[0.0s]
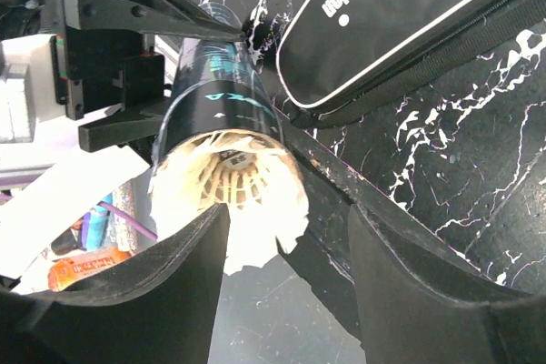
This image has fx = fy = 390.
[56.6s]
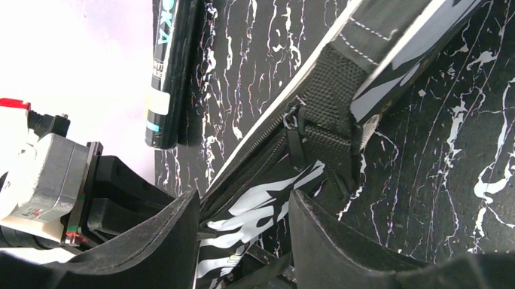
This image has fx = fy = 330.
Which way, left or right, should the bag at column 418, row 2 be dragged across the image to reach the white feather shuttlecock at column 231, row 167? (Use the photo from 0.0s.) Left.
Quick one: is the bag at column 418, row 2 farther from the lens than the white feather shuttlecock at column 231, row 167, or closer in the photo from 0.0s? Farther.
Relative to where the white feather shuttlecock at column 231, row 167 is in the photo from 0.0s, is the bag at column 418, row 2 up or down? Up.
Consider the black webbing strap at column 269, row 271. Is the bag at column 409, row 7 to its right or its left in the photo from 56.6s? Right.
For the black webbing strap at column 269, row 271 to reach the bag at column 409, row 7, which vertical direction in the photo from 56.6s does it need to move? Up.
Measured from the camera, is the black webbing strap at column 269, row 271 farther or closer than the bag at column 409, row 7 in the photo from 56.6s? Farther.
